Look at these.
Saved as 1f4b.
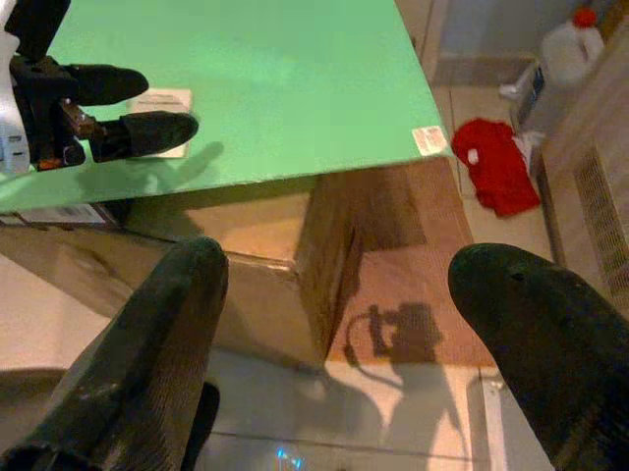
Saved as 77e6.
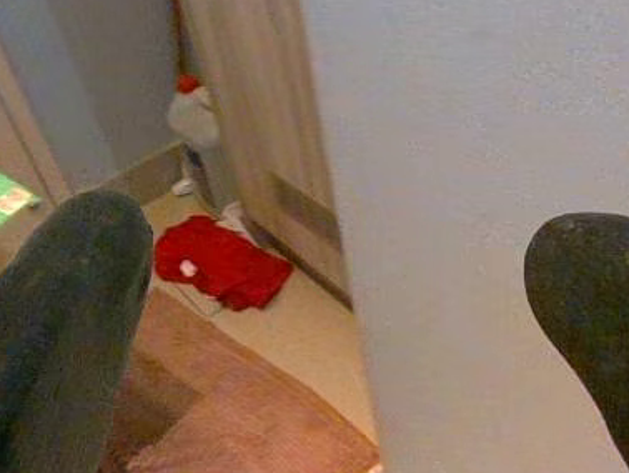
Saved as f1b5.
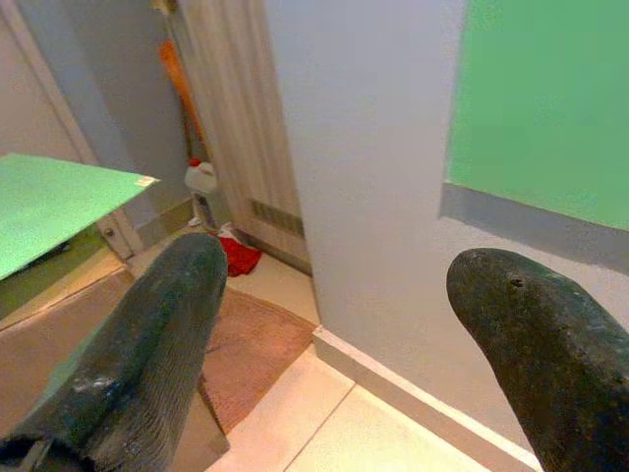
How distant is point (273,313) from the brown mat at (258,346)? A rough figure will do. 0.10 m
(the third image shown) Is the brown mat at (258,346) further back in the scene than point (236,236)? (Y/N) N
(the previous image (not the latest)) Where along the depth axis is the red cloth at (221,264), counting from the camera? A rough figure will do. 1.12 m
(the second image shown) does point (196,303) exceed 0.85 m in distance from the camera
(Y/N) Y
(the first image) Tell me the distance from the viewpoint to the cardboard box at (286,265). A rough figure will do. 0.32 m
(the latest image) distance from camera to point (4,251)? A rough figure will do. 0.48 m
